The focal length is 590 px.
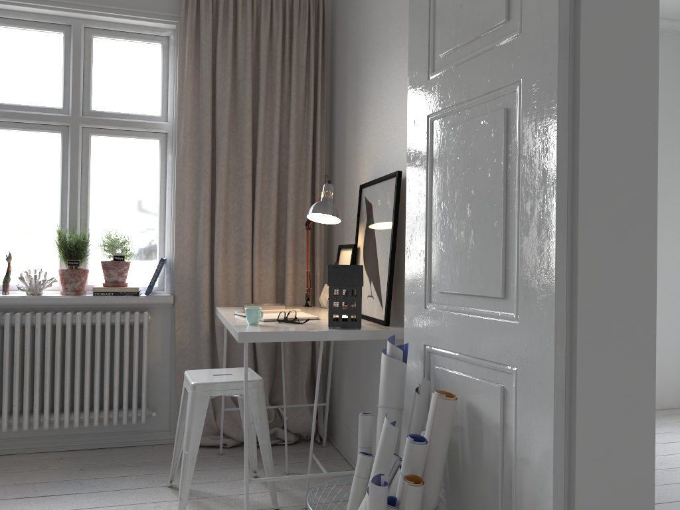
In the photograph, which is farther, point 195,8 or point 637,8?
point 195,8

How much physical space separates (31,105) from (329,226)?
5.81 feet

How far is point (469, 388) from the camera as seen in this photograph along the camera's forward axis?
5.36 feet

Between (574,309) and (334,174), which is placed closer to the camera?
(574,309)

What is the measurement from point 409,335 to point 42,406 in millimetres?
2221

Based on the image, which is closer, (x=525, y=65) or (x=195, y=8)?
(x=525, y=65)

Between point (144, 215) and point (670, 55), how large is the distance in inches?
151

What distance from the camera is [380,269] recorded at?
2.44m

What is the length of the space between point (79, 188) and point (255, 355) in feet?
4.40

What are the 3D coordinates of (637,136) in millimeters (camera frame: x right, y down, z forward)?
(714, -279, 1411)

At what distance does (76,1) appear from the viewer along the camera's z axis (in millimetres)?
3160

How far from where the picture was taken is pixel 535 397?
4.60ft

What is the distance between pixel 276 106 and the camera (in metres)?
3.36

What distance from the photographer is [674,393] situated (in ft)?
14.0

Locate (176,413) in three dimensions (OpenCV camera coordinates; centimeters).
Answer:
(-91, 89, 328)

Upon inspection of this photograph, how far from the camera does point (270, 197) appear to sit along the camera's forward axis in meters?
3.35

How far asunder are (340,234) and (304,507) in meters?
1.43

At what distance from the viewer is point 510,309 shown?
1.50m

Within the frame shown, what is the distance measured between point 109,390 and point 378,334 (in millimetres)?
1719

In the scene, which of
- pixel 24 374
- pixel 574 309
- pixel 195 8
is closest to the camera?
pixel 574 309

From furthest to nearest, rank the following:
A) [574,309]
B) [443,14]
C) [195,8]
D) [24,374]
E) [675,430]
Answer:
[675,430] → [195,8] → [24,374] → [443,14] → [574,309]

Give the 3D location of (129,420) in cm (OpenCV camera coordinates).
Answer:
(-113, 90, 317)

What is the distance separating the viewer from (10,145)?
3.20m
